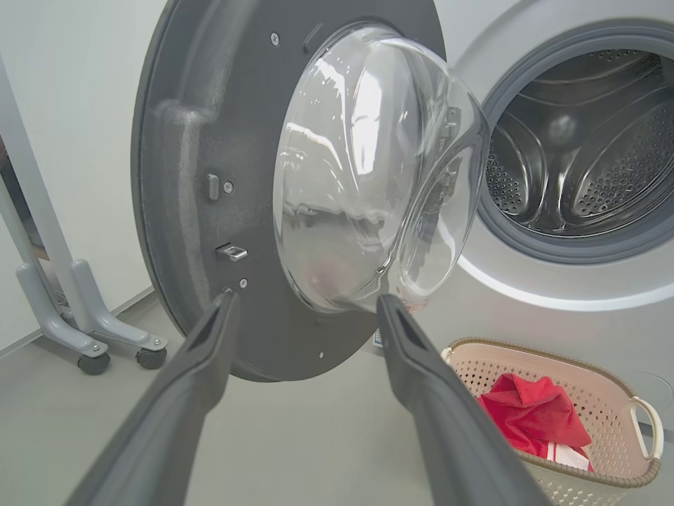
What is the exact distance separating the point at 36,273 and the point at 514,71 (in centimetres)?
93.7

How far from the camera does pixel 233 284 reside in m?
0.232

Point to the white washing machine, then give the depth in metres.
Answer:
(602, 310), 0.526 metres

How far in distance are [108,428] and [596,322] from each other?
80.1 centimetres

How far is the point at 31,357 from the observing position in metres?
0.690

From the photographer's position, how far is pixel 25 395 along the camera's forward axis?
1.980 ft

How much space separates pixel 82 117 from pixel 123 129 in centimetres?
9.0

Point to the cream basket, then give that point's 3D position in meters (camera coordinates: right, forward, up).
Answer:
(609, 393), at (0.405, 0.529, -0.209)

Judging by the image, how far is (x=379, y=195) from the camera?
285mm

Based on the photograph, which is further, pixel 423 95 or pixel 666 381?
pixel 666 381

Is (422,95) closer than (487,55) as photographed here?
Yes

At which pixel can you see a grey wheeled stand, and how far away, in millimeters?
(69, 295), 683 millimeters

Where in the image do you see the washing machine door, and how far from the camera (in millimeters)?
[195,161], 192 millimeters

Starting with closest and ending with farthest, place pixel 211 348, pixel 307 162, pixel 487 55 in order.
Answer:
pixel 211 348 < pixel 307 162 < pixel 487 55

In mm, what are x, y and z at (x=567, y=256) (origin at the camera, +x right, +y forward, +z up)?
(343, 532, -5)

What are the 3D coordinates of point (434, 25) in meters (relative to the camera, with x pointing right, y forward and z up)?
(0.098, 0.346, 0.229)

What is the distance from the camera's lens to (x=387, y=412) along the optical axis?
0.622m

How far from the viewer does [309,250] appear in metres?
0.275

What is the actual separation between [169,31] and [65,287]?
2.340 ft

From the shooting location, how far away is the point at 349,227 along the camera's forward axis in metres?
0.277

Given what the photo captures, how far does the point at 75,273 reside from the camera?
0.672 metres
